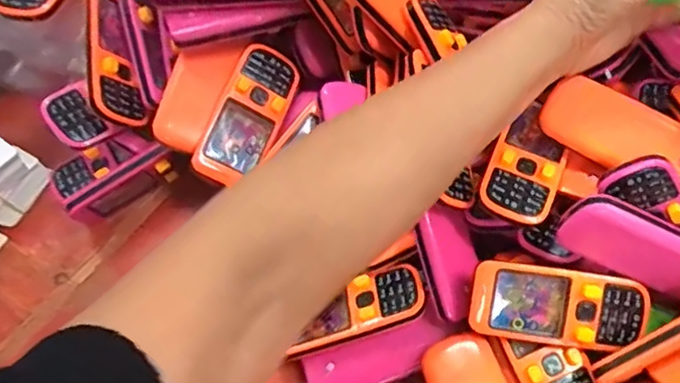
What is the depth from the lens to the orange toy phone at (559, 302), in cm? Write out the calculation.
Opposite edges: (471, 294), (649, 320)
Physical size across the line of sight ~ 10.8 cm
Size in the image = sqrt((649 - 471)**2 + (320 - 294)**2) = 180 px
Focal length ~ 550 px
Distance = focal length * physical size / size in the image = 550 * 10.8 / 180 = 33.0 cm
